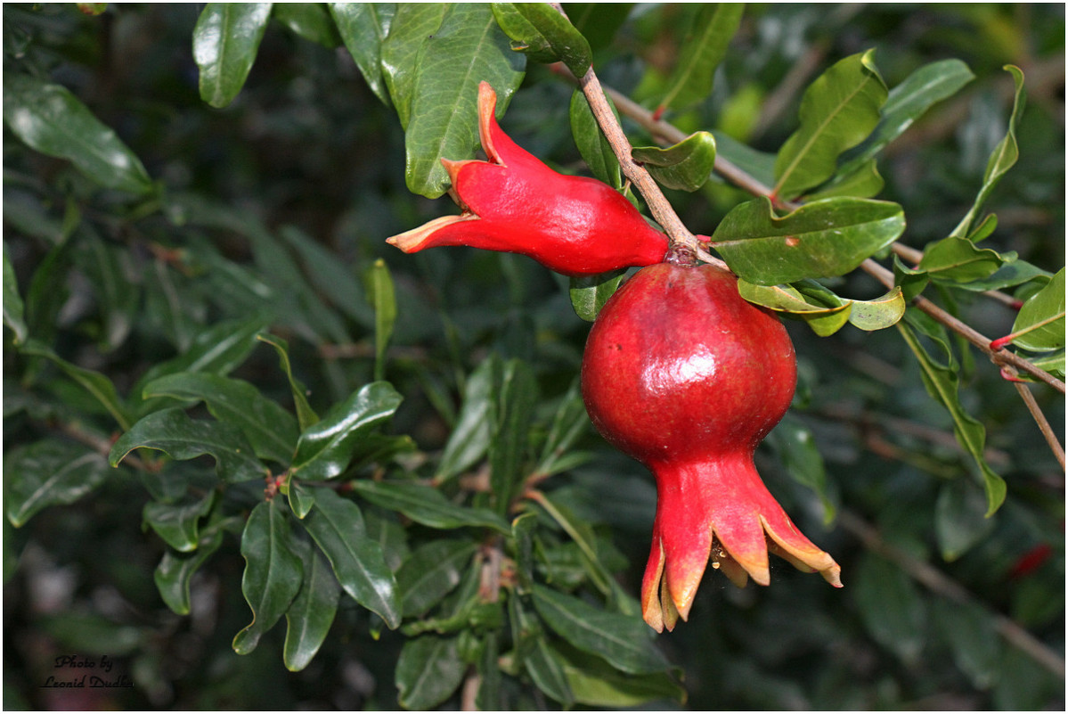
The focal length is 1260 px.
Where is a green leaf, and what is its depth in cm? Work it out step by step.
Location: (961, 419)
Edges: (906, 315), (1002, 500)
Size in the image = √((1002 - 906)² + (500 - 315)²) = 208 px
Real size ≈ 4.5 cm
Distance = focal length × real size / size in the image = 1260 × 4.5 / 208 = 27.3 cm
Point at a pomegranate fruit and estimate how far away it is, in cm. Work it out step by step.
Location: (697, 425)
Edges: (669, 262), (736, 583)
Size in the image = √((736 - 669)² + (583 - 262)²) = 328 px
Real size ≈ 5.8 cm
Distance = focal length × real size / size in the image = 1260 × 5.8 / 328 = 22.3 cm
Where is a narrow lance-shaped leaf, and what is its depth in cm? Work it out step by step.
Location: (805, 237)
Edges: (715, 248), (903, 225)
Size in the image = √((903 - 715)² + (248 - 225)²) = 189 px
Real size ≈ 3.3 cm
Distance = focal length × real size / size in the image = 1260 × 3.3 / 189 = 22.0 cm
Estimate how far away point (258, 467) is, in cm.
27.7
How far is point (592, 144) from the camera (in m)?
0.245
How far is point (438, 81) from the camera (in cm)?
24.4
